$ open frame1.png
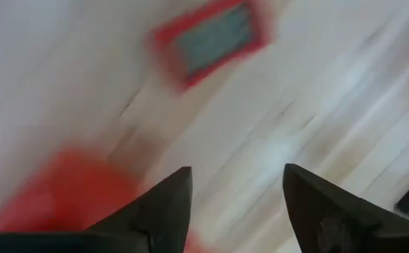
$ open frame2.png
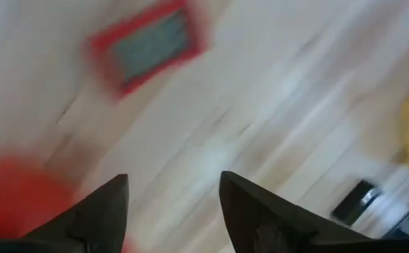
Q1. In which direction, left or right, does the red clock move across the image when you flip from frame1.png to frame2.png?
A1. left

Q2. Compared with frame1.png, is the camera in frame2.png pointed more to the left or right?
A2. right

